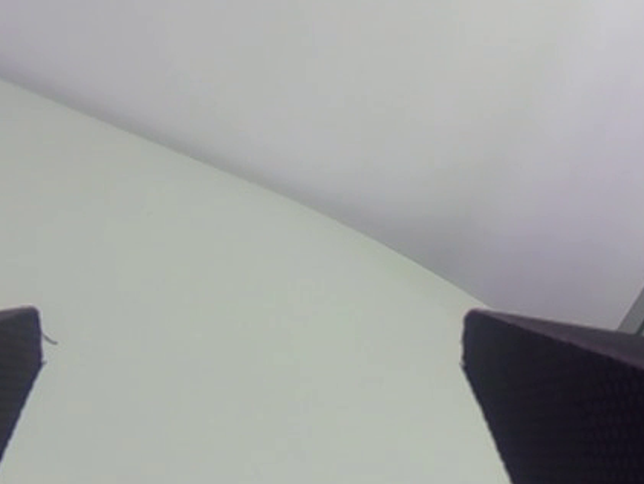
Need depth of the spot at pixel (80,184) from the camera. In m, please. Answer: about 0.588m
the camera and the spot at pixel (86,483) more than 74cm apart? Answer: no
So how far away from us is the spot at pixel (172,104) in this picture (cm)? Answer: about 78.3cm
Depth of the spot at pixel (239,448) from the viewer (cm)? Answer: about 38.4cm
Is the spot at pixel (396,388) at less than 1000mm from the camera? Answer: yes
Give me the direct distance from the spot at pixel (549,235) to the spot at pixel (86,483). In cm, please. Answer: about 74.6cm
